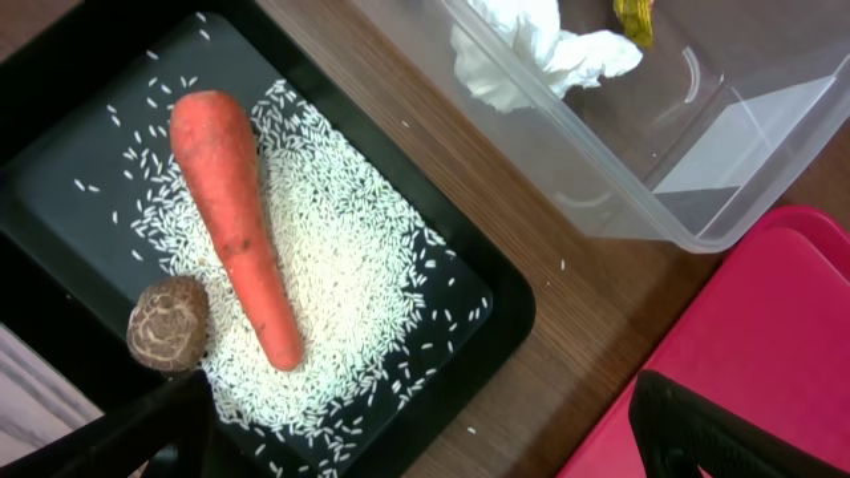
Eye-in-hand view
- fingertips to the white tissue along approach axis: 19 centimetres
- the black tray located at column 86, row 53 approach-axis distance ahead of gripper: 17 centimetres
- wrist-cam fingertip alignment to the white tissue: right 8 centimetres and up 6 centimetres
- lateral and vertical TCP move to the black tray: left 17 centimetres and up 6 centimetres
